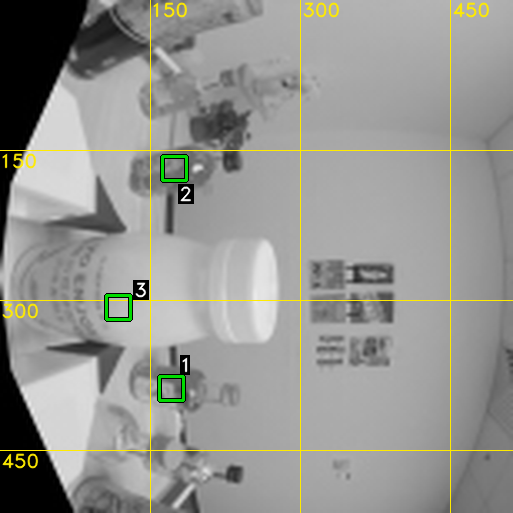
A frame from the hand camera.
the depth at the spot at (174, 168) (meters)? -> 0.23 m
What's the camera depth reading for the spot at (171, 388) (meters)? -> 0.21 m
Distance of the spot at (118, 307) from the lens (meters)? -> 0.10 m
